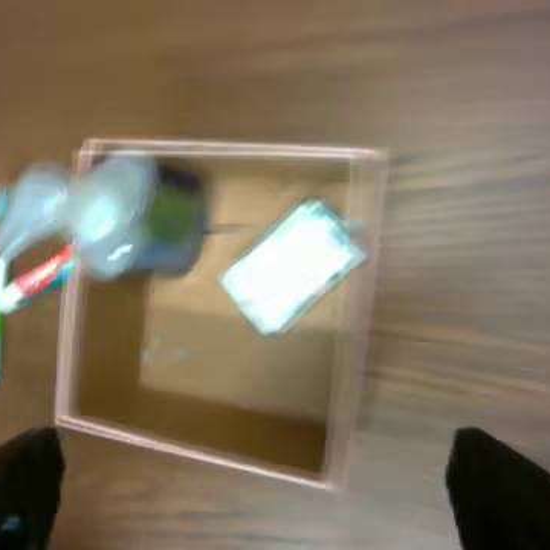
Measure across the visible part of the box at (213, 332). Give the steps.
True size ≈ 19.0 cm
Edges: (200, 459), (234, 144)
Apparent size = √((234 − 200)² + (459 − 144)²) = 317 px
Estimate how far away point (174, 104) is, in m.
0.41
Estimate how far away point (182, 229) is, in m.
0.37
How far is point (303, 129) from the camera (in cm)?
37.9
